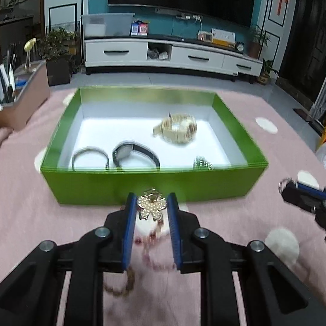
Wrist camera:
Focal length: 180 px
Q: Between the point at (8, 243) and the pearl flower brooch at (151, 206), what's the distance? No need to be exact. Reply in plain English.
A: About 20cm, straight-line.
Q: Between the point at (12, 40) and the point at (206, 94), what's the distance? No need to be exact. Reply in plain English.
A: About 339cm, straight-line.
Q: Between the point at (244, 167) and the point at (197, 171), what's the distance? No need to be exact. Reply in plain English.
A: About 6cm, straight-line.
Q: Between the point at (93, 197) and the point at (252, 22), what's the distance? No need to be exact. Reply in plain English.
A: About 261cm, straight-line.
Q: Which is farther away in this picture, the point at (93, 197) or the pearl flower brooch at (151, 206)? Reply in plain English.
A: My answer is the point at (93, 197).
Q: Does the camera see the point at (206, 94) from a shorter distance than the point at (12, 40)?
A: Yes
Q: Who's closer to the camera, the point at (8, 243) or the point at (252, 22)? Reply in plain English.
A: The nearer one is the point at (8, 243).
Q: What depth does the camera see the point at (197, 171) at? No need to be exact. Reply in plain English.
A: 19cm.
